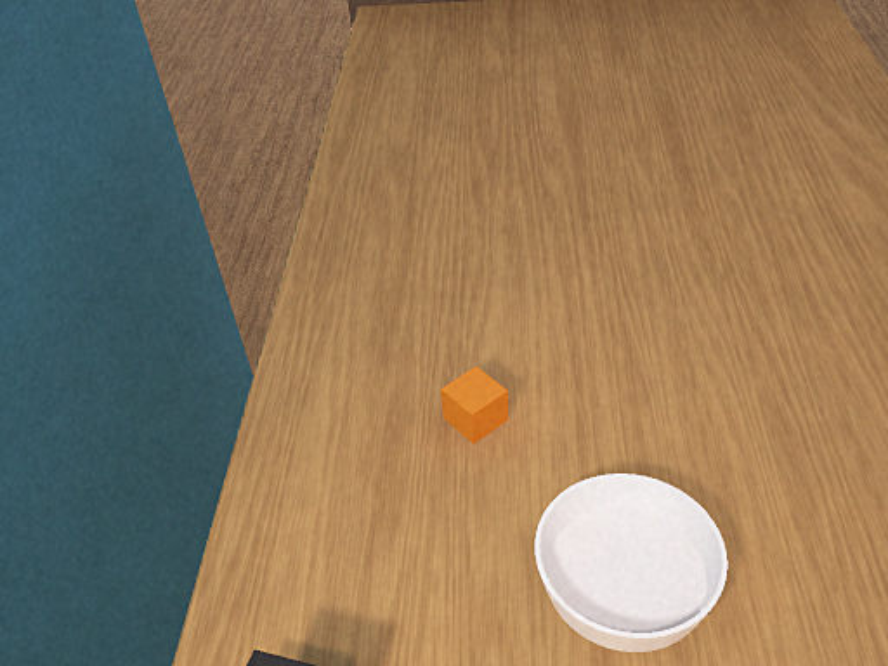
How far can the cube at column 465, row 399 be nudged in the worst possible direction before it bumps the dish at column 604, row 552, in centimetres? 7 centimeters
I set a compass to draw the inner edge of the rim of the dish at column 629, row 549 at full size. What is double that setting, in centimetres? 9 centimeters
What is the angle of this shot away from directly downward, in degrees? 47 degrees
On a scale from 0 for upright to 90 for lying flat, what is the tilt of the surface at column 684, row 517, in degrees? 13 degrees
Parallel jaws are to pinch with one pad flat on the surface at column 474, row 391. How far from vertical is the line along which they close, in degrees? 0 degrees
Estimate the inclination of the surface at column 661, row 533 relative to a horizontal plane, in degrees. 0 degrees
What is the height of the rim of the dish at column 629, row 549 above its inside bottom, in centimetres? 2 centimeters
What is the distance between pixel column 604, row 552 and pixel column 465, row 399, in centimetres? 12 centimeters
